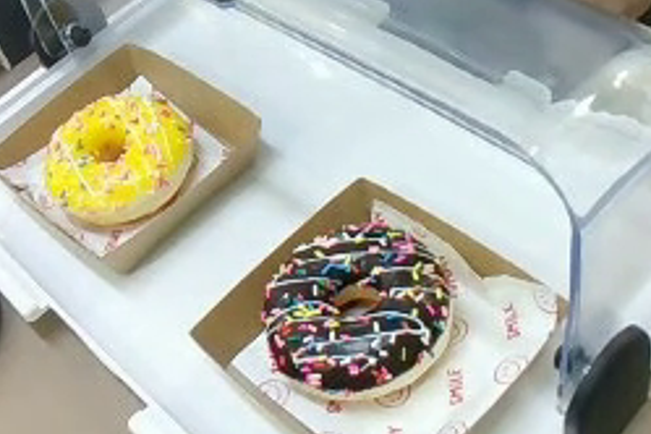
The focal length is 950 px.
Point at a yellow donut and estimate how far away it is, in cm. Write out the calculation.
Location: (121, 158)
Edges: (67, 211), (170, 107)
Size in the image = sqrt((170 - 67)^2 + (211 - 107)^2) = 146 px
Real size ≈ 9.1 cm
Distance = focal length * real size / size in the image = 950 * 9.1 / 146 = 59.2 cm
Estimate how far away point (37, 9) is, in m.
0.619
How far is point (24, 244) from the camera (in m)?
0.565
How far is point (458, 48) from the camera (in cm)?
33.5
